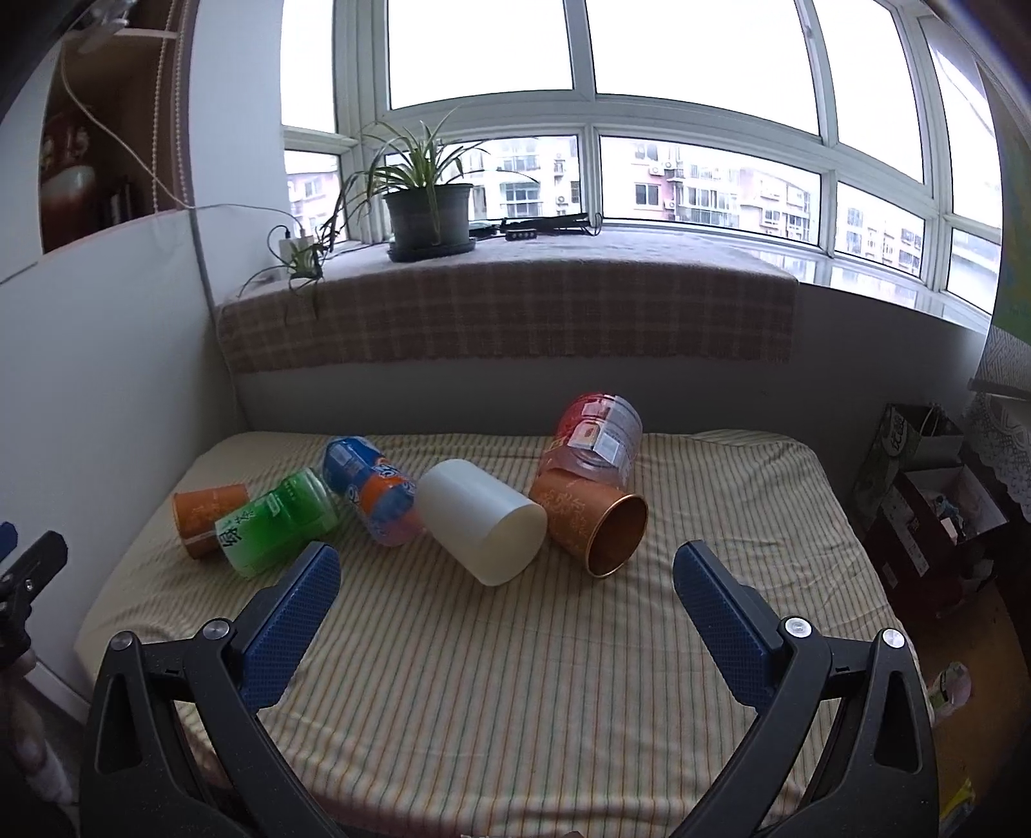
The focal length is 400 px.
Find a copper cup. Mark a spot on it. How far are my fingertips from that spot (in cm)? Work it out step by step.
Where the fingertips would meet: pixel (511, 539), depth ≈ 12.9 cm
Copper cup: pixel (599, 522), depth ≈ 26.7 cm
Forward = object depth - fingertip depth = 26.7 - 12.9 = 13.8 cm
Right of the fingertips ≈ 6.2 cm
Down from the fingertips ≈ 2.8 cm
Straight-line distance = sqrt(forward^2 + right^2 + down^2) = sqrt(13.8^2 + 6.2^2 + 2.8^2) = 15.4 cm
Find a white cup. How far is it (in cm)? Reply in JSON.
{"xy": [491, 528], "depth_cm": 26.4}
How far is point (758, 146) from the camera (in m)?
0.832
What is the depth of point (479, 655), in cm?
24.7
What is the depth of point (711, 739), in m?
0.170
